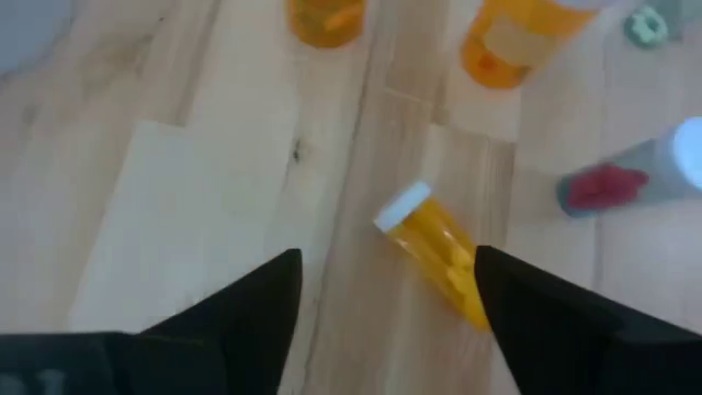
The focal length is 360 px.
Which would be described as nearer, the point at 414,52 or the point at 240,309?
the point at 240,309

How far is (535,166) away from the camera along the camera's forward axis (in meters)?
0.17

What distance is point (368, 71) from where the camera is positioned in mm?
173

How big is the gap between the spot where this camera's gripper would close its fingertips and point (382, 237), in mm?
48

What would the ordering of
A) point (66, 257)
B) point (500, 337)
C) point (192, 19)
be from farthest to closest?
1. point (192, 19)
2. point (66, 257)
3. point (500, 337)

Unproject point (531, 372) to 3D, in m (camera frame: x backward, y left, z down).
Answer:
(-0.078, -0.039, 0.038)

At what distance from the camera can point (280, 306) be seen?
84mm

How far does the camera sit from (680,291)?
16.5 centimetres

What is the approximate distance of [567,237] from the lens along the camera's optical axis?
6.50 inches

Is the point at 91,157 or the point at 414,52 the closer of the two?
the point at 91,157

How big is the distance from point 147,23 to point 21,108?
6.6cm

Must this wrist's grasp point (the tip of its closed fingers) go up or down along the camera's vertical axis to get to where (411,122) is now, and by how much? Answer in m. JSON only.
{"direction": "up", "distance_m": 0.057}

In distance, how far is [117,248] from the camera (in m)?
0.15

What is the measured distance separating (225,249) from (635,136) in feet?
0.68

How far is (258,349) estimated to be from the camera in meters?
0.07

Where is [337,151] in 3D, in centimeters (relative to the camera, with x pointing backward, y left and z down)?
(-16.4, 0.8, -2.2)

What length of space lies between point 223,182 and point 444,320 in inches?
4.48

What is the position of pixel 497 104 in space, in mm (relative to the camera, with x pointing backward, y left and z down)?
(-176, -71, -48)

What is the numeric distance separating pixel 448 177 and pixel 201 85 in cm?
12.3

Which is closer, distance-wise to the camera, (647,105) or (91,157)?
(91,157)

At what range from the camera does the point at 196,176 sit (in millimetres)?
156

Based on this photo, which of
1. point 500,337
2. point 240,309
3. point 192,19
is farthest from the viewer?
point 192,19

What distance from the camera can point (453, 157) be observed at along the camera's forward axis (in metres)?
0.17

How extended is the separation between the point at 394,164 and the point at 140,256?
116mm

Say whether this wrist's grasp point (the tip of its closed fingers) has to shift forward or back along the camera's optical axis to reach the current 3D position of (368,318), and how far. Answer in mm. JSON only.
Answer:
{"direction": "forward", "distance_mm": 41}

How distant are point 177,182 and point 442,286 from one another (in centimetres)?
12.4

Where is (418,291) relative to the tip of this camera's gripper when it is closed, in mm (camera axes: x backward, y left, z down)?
(-45, -18, 20)
